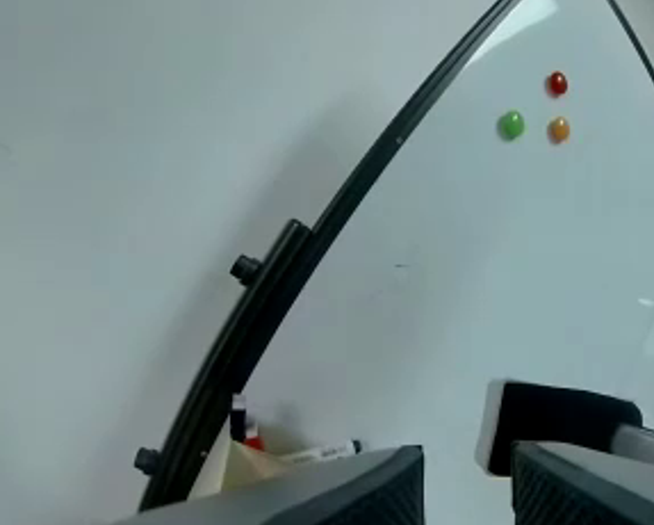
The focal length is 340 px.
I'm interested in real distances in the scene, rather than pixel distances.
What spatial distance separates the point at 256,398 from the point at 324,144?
0.230 metres

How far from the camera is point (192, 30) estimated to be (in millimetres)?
278

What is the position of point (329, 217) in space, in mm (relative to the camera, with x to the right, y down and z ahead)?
(1, -38, 305)

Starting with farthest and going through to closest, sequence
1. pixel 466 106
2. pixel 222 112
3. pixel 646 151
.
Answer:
1. pixel 646 151
2. pixel 466 106
3. pixel 222 112

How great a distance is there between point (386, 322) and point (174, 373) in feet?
0.640

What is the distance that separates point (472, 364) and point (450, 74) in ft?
1.039

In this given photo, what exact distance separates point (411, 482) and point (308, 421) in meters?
0.257

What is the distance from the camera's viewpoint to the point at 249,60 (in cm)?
28.7

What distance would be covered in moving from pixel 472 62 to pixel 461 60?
0.015m

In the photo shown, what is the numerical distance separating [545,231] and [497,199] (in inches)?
3.40

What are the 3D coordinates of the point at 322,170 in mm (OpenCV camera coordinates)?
(-6, -80, 305)

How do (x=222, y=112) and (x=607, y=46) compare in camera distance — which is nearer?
(x=222, y=112)

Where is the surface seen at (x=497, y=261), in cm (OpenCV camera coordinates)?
(18.5, -0.3, 34.6)

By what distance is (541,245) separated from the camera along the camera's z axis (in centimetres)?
35.6

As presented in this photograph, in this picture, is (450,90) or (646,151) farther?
(646,151)

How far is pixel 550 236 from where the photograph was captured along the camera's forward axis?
0.358m

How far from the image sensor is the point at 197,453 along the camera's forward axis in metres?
0.298

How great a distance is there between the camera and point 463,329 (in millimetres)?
345

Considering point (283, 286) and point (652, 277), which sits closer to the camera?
point (283, 286)

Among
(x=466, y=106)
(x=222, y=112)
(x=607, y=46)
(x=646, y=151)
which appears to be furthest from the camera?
(x=646, y=151)

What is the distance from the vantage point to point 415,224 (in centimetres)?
32.3

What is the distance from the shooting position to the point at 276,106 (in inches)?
11.60

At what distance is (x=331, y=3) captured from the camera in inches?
11.50
